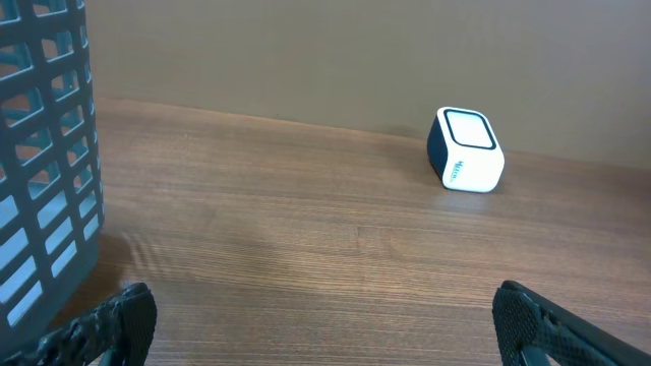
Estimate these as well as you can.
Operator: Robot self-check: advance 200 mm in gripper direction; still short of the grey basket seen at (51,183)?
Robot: No.
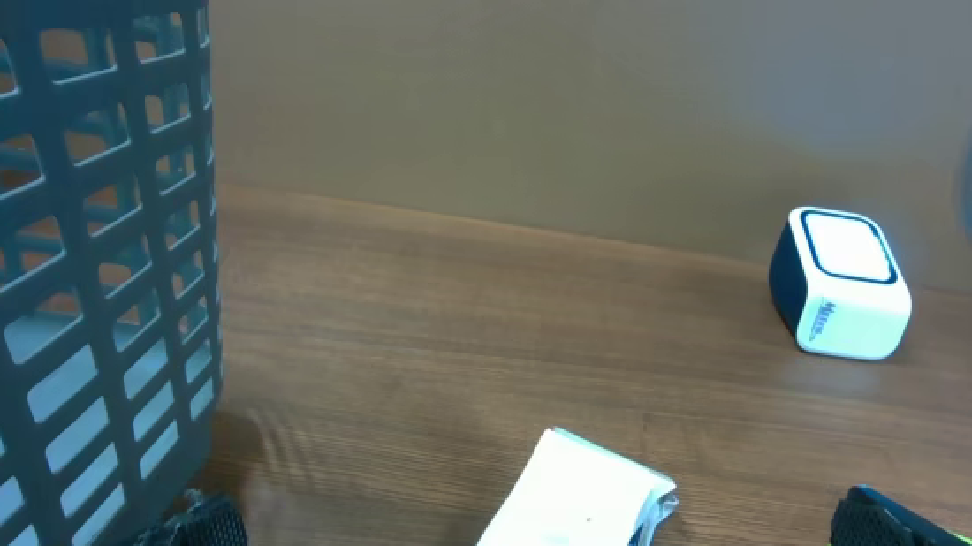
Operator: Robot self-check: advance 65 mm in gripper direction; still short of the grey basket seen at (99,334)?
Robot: Yes.
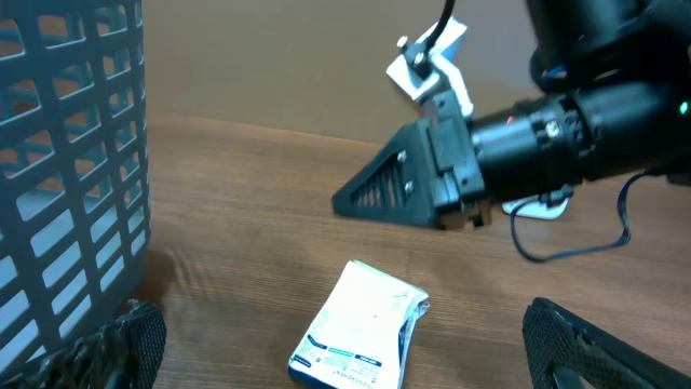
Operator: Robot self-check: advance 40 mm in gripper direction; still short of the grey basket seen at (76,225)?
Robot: Yes.
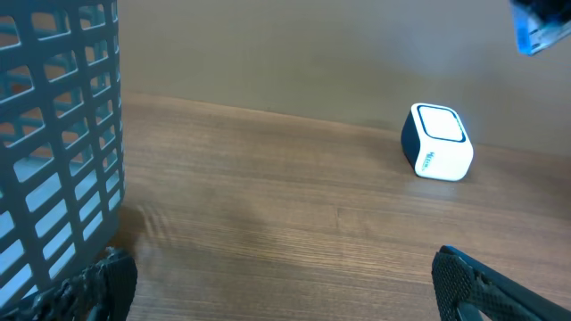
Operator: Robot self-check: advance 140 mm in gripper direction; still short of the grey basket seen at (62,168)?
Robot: No.
